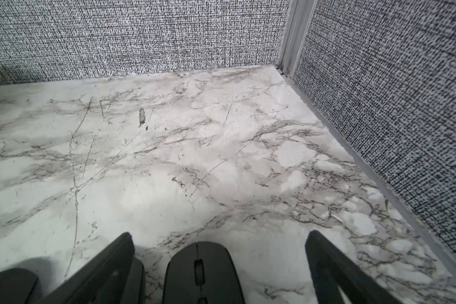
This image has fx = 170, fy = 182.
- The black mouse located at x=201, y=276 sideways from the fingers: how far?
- 1.2cm left.
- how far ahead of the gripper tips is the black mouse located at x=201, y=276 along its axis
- 1.3cm.
